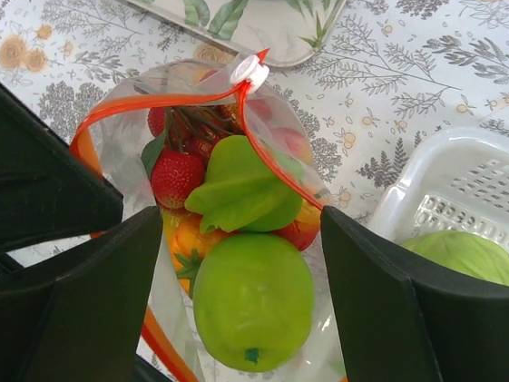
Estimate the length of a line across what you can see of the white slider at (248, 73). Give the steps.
Real size ≈ 1.3 cm
Edges: (239, 64), (260, 86)
Size in the image = √((260 − 239)² + (86 − 64)²) = 30 px
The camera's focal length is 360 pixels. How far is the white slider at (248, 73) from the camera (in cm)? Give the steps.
Distance = focal length × real size / size in the image = 360 × 1.3 / 30 = 15.6 cm
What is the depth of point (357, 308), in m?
0.102
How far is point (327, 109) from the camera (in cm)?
37.1
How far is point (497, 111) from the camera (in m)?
0.334
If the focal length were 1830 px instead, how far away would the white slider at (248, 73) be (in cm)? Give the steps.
Distance = focal length × real size / size in the image = 1830 × 1.3 / 30 = 79.3 cm
